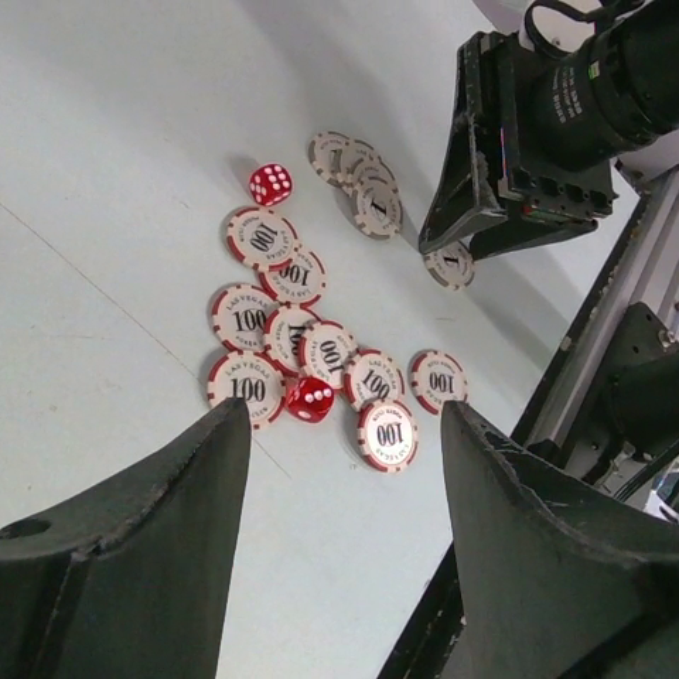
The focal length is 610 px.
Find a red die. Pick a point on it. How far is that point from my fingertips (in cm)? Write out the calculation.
Where the fingertips would meet: pixel (339, 413), depth ≈ 14.9 cm
Red die: pixel (309, 392), depth ≈ 30.4 cm
Forward = object depth - fingertip depth = 30.4 - 14.9 = 15.5 cm
Right of the fingertips ≈ -1.8 cm
Down from the fingertips ≈ 0.8 cm
Total distance = √(forward² + right² + down²) = √(15.5² + (-1.8)² + 0.8²) = 15.6 cm
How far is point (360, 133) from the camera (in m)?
0.402
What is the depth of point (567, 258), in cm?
47.2
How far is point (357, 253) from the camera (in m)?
0.368
